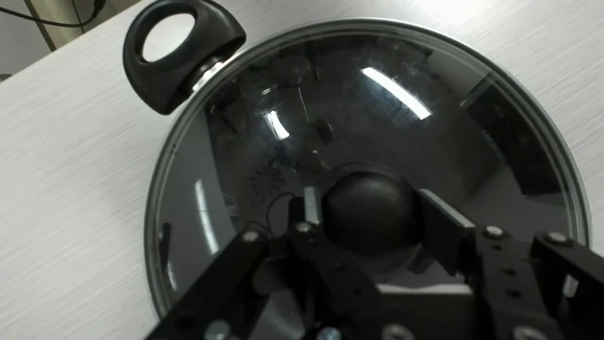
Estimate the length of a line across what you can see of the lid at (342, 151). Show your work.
Physical size: about 24.4 cm
Endpoints: (151, 183), (547, 117)
Size in pixels = sqrt((547 - 151)^2 + (183 - 117)^2) = 401 px
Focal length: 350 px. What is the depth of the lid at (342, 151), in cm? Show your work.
Depth = focal length * physical size / size in pixels = 350 * 24.4 / 401 = 21.3 cm
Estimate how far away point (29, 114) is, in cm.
33.2
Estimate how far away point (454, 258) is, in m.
0.129
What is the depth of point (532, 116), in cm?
20.6
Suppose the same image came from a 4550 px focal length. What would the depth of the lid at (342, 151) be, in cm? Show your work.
Depth = focal length * physical size / size in pixels = 4550 * 24.4 / 401 = 276.9 cm
